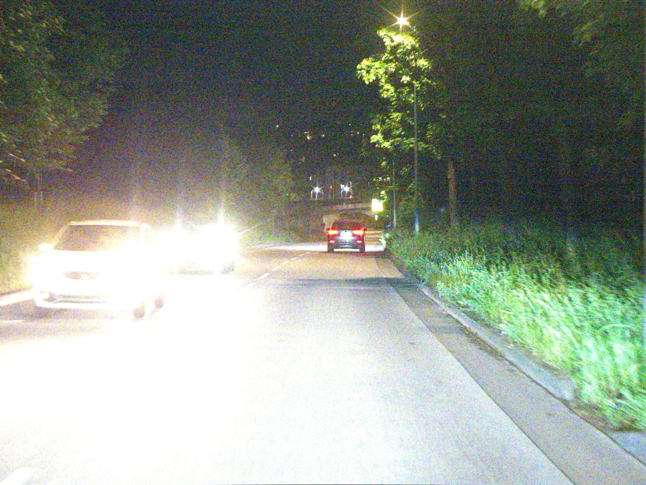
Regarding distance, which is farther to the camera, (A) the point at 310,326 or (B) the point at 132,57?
(B) the point at 132,57

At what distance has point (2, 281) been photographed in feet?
78.0

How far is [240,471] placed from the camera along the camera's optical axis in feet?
27.6

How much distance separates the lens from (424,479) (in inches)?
326

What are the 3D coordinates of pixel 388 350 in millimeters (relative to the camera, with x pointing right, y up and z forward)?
(775, -1268, 16422)

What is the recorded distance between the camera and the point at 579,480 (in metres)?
8.18

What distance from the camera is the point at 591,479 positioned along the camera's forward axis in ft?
26.9

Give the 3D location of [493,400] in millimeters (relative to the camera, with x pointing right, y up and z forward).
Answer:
(1445, -1334, 11746)

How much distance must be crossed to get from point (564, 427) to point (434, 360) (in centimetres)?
499

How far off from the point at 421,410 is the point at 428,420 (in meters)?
0.53

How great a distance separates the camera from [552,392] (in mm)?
12300

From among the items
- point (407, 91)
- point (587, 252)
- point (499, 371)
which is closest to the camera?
point (499, 371)

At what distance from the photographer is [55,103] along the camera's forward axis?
30427 millimetres

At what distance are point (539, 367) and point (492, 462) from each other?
4816mm

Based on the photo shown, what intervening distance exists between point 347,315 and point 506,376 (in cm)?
845

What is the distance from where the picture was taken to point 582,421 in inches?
417

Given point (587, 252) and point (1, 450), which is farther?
point (587, 252)

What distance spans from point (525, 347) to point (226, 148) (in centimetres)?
5517

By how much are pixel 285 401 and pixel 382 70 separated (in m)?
41.2

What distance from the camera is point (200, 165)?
68557 millimetres

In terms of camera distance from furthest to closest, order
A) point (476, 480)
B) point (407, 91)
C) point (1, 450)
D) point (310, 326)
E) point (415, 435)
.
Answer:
point (407, 91), point (310, 326), point (415, 435), point (1, 450), point (476, 480)

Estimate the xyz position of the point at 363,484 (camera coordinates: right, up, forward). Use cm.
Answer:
(24, -140, 807)

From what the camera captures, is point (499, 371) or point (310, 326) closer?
point (499, 371)
